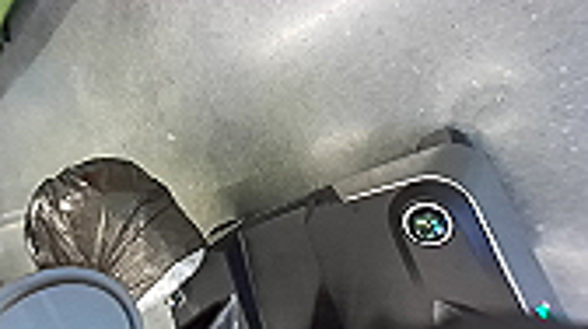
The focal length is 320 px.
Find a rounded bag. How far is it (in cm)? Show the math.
Pixel: (110, 218)
Endpoints: (58, 175), (149, 286)
Size in the image = √((149 - 58)² + (286 - 175)²) = 144 px
True size ≈ 26.9 cm
Depth = focal length × true size / size in the image = 320 × 26.9 / 144 = 59.8 cm
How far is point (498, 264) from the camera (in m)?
0.337
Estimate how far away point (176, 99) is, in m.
0.958
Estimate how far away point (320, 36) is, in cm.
68.7
